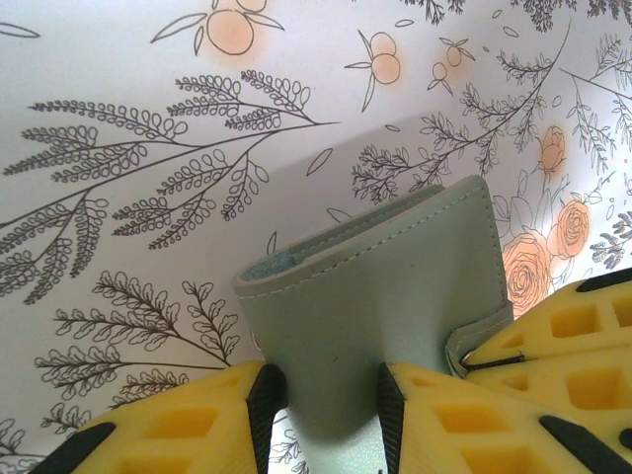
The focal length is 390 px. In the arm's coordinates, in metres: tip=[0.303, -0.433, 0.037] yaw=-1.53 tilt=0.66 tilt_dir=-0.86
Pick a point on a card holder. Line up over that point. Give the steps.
Card holder: pixel (385, 286)
Where the gripper would land: (326, 378)
Offset right in the picture: about 0.011 m
Offset up in the picture: about 0.024 m
Picture right, in the arm's axes = (cos(yaw), sin(yaw)) = (cos(-1.53), sin(-1.53)) = (0.041, -0.999)
Picture up, in the arm's axes = (-sin(yaw), cos(yaw)) = (0.999, 0.041)
Move = offset right * picture right + offset up * picture up = 0.011 * (0.041, -0.999) + 0.024 * (0.999, 0.041) = (0.024, -0.010) m
Target = tip + move = (0.303, -0.433) + (0.024, -0.010) = (0.327, -0.443) m
Distance to move = sqrt(0.024^2 + (-0.010)^2) = 0.026 m
Already lined up (within 0.02 m)? 0.026 >= 0.02, so no
